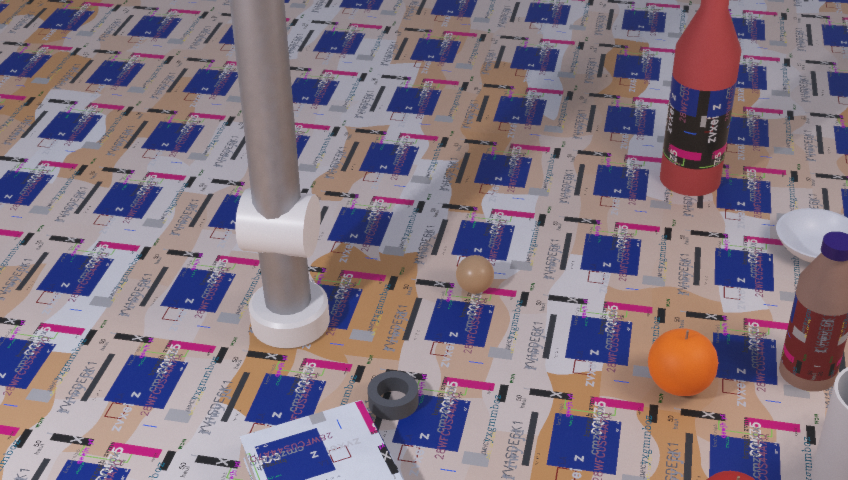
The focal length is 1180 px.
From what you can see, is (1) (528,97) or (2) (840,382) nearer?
(2) (840,382)

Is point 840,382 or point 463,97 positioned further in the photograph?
point 463,97

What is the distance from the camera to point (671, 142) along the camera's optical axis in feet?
4.730

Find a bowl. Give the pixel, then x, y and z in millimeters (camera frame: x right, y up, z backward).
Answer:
(808, 230), at (456, 11, -1394)

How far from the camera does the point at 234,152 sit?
1.567 metres

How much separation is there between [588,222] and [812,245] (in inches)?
10.29

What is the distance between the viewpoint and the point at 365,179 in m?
1.510

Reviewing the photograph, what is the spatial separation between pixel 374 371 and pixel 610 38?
2.631 feet

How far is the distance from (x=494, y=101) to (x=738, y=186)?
36.9 centimetres

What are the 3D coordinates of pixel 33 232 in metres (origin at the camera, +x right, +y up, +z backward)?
(-0.476, 0.009, -1.433)

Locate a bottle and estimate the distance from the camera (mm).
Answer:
(818, 319), 1136 mm

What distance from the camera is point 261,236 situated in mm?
1178

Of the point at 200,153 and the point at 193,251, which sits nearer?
the point at 193,251

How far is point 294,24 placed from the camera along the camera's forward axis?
1.860 m

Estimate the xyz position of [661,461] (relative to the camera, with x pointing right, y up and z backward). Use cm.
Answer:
(22.6, -21.1, -112.0)

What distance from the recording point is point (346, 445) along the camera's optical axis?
3.619ft

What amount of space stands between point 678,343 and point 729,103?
0.374 m

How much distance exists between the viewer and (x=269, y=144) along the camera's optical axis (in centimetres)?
112.3

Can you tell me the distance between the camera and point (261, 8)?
1.046 m
